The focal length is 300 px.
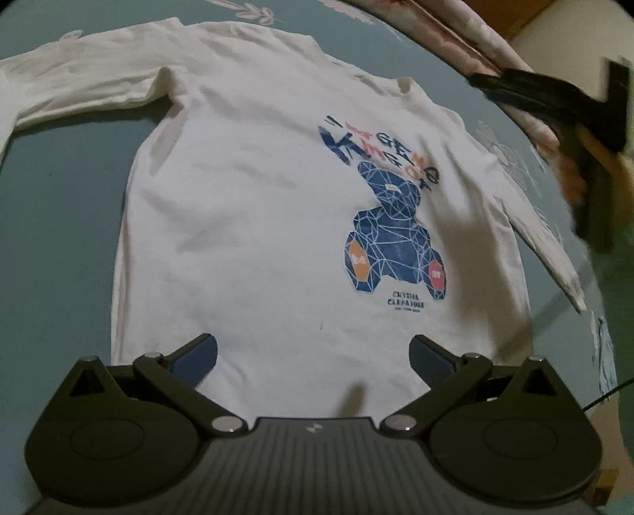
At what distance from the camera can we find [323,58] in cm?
28.2

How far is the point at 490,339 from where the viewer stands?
0.248 metres

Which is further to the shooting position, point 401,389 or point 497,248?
point 497,248

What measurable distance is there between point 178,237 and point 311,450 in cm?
13.2

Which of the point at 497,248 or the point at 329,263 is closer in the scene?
the point at 329,263

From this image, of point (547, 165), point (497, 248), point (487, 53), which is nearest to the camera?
point (497, 248)

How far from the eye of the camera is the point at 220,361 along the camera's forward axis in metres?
0.141

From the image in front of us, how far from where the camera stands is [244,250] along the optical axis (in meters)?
0.168

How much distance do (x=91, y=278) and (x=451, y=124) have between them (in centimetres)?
45.0

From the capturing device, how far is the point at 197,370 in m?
0.112

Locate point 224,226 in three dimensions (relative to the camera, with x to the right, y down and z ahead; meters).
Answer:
(-0.052, -0.024, 0.166)

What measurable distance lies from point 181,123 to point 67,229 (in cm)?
10.3

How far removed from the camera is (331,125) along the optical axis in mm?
241

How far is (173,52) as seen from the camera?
178 mm

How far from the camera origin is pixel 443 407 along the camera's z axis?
0.212ft

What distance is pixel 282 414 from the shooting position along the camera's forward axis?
0.478ft

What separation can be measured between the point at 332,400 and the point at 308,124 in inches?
8.25

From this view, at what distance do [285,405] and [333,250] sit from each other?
0.338 feet

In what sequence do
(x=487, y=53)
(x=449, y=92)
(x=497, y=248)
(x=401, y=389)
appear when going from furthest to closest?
(x=487, y=53) → (x=449, y=92) → (x=497, y=248) → (x=401, y=389)

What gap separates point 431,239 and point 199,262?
0.195 m

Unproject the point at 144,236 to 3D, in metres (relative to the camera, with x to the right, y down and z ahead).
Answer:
(-0.087, -0.017, 0.134)

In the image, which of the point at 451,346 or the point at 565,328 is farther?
the point at 565,328

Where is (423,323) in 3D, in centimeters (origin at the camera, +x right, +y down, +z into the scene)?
(8.4, 4.2, 21.3)
